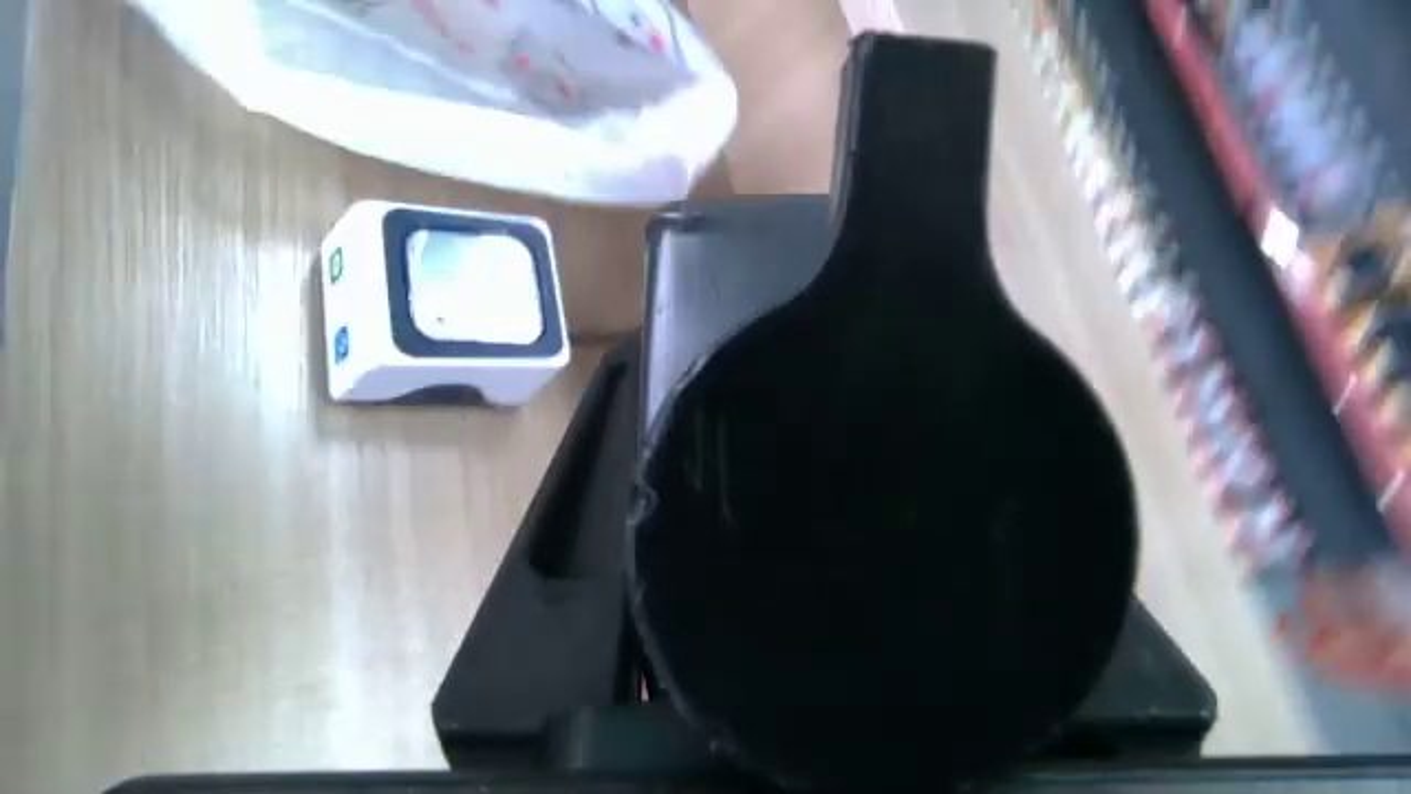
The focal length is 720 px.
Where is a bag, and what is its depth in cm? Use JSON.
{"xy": [552, 98], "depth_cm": 55.2}
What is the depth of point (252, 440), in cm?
34.9
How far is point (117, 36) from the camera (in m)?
0.377
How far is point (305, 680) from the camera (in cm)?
32.6
